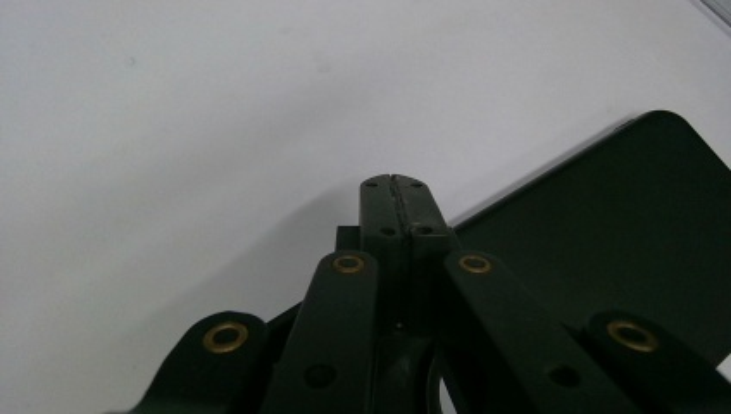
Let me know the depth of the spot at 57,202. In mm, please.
The spot at 57,202 sits about 106 mm away.
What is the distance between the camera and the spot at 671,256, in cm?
Around 12.5 cm.
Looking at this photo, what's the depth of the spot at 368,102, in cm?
The spot at 368,102 sits about 13.6 cm away.
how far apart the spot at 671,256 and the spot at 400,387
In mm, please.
approx 105 mm
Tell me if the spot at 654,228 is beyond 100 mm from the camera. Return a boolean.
true
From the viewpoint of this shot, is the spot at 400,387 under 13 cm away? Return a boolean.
true
